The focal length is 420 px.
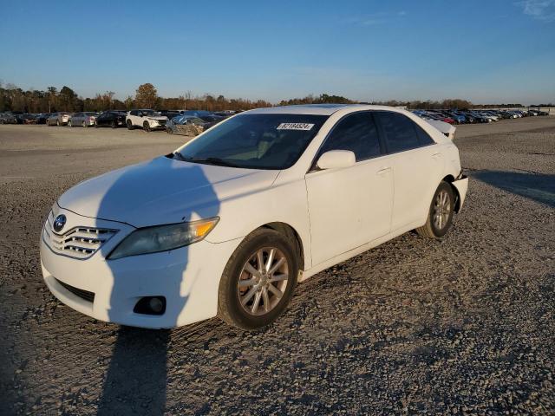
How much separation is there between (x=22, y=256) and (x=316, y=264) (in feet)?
10.5

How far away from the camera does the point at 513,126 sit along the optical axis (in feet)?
137

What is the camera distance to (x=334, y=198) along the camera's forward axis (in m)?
3.44

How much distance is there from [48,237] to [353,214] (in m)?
2.41

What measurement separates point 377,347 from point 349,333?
0.82 feet

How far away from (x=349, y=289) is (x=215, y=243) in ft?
5.03

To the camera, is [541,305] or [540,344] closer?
[540,344]

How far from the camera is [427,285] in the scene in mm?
3789

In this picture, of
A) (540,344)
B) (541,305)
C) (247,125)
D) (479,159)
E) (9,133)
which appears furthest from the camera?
(9,133)

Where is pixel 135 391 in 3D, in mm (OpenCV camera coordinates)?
(-814, 1053, 2404)

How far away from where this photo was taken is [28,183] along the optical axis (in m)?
8.88

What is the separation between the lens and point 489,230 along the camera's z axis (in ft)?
17.7

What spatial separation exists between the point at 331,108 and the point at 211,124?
22.2 meters

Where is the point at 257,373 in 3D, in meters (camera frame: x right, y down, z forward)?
(-0.12, 1.02, 2.58)

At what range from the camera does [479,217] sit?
19.6 ft

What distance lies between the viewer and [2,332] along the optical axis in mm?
3006

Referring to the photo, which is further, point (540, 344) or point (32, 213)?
point (32, 213)

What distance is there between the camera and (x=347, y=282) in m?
3.83

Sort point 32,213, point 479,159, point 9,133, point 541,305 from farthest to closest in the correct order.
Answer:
point 9,133 → point 479,159 → point 32,213 → point 541,305

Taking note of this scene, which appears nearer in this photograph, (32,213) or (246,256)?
(246,256)

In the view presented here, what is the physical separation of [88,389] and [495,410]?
2.26 meters

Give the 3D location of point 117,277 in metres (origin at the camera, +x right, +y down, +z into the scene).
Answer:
(-0.99, 0.43, 2.58)

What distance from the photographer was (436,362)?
264 centimetres
